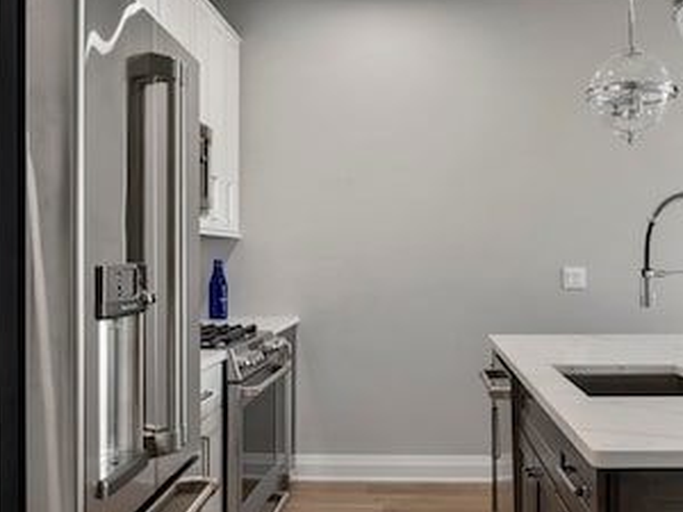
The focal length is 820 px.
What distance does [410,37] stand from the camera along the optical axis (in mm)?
4492

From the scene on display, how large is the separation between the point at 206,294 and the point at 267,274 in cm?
36

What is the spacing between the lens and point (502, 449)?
116 inches

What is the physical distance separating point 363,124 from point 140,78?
2.89 m

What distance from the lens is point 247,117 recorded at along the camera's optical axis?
4.55 m

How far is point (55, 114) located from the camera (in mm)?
1429

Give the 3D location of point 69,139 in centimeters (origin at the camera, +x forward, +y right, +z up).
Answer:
(145, -46, 20)

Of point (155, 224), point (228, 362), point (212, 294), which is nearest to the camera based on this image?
point (155, 224)

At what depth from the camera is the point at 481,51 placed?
176 inches

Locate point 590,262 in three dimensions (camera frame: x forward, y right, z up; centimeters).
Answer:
(442, 137, -4)

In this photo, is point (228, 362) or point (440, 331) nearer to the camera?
point (228, 362)

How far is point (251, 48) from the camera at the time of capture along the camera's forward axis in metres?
4.56

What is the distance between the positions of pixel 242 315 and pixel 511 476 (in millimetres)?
2185

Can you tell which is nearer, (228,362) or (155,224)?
(155,224)

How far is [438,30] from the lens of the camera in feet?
14.7

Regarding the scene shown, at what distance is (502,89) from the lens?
14.6 ft

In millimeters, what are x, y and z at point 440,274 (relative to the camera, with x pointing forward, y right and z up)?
(4486, 550, -100)

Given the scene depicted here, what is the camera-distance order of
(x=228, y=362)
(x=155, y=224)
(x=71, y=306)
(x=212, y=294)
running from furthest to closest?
(x=212, y=294), (x=228, y=362), (x=155, y=224), (x=71, y=306)

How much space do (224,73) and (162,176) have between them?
2521 millimetres

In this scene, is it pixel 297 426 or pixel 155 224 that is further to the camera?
pixel 297 426

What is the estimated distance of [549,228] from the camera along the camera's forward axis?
443 centimetres

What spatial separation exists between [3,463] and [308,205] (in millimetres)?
3207

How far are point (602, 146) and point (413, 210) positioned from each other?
1096 mm
